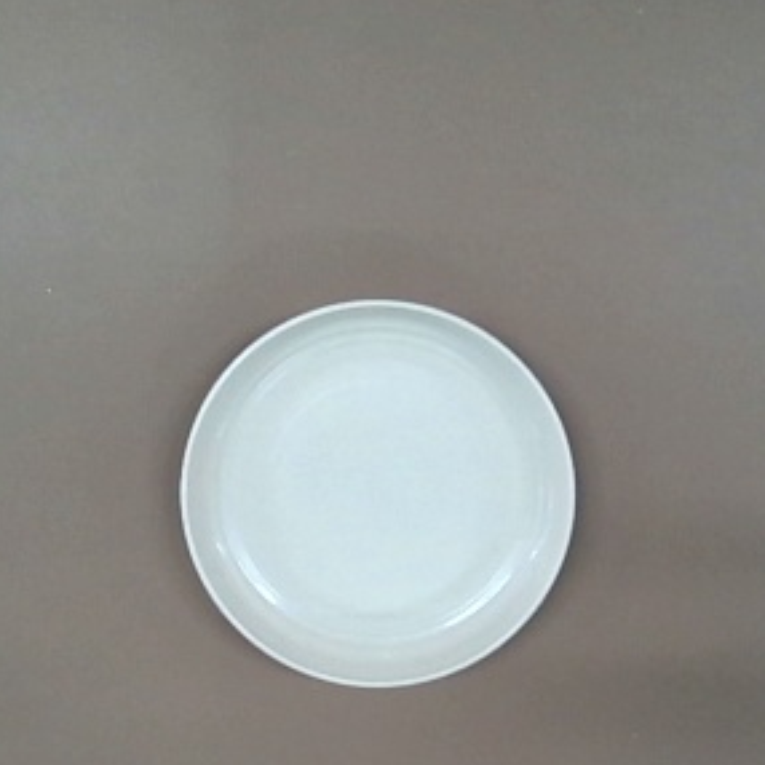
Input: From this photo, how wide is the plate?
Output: 199 mm.
